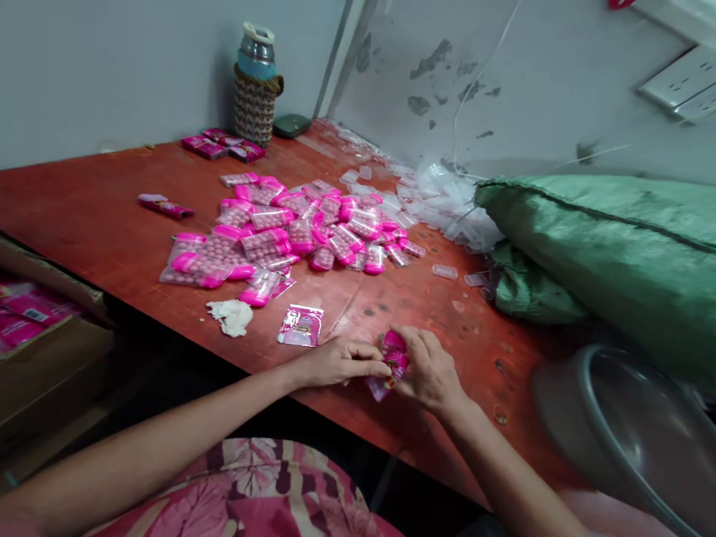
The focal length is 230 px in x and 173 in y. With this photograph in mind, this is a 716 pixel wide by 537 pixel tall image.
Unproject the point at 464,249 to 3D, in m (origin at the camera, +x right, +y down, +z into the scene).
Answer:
(0.286, -0.070, 0.640)

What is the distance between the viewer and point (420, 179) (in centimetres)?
75.4

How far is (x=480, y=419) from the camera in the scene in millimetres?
269

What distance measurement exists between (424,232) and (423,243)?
0.06m

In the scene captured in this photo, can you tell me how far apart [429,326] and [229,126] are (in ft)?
2.38

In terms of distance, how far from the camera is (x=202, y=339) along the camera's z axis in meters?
0.28

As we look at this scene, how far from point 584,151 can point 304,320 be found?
2.957 feet

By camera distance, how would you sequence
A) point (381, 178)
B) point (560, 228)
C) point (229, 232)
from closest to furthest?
point (229, 232), point (560, 228), point (381, 178)

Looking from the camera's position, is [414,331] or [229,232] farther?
[229,232]

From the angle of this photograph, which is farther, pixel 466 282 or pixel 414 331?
pixel 466 282

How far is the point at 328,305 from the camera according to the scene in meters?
0.37

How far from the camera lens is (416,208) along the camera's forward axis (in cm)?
63.1

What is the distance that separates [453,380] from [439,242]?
17.56 inches

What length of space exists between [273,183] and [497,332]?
603 millimetres

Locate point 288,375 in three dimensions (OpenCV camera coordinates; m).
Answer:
(-0.076, 0.155, 0.252)

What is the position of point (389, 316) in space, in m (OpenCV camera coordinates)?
(0.054, 0.112, 0.411)

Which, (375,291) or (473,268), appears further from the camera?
(473,268)

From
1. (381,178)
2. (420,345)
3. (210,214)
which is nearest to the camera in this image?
(420,345)

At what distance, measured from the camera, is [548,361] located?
0.49 meters

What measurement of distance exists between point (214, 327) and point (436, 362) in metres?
0.28

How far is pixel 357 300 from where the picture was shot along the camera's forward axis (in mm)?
404

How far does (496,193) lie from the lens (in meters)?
0.55

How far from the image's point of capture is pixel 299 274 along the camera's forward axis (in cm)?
39.0
